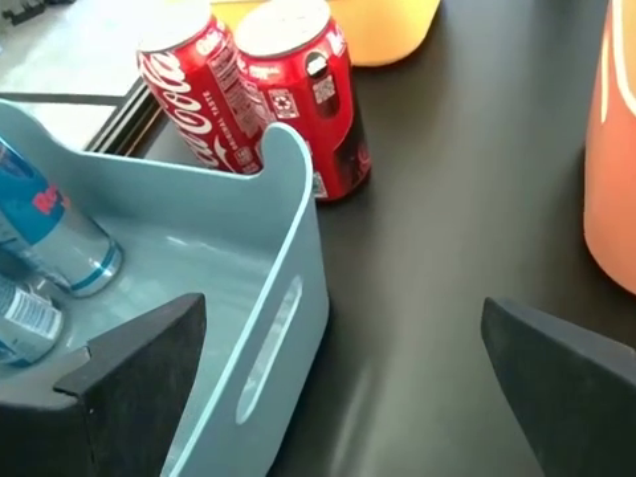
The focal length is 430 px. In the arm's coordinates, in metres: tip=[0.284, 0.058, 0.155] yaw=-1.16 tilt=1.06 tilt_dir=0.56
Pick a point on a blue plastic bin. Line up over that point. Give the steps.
Blue plastic bin: at (264, 252)
Spot straight below the gripper: (402, 457)
Error right in the image ≈ -0.071 m
Error up in the image ≈ 0.127 m
Image right, in the arm's axes = (cos(yaw), sin(yaw)) = (cos(-1.16), sin(-1.16)) = (0.399, -0.917)
Image up, in the arm's axes = (-sin(yaw), cos(yaw)) = (0.917, 0.399)
Move = error right × image right + error up × image up = -0.071 × (0.399, -0.917) + 0.127 × (0.917, 0.399) = (0.088, 0.116) m
New position = tip + move = (0.284, 0.058) + (0.088, 0.116) = (0.372, 0.174) m
Length of the move = √(0.088² + 0.116²) = 0.146 m
Lined up before moving (within 0.02 m)? 0.146 ≥ 0.02, so no
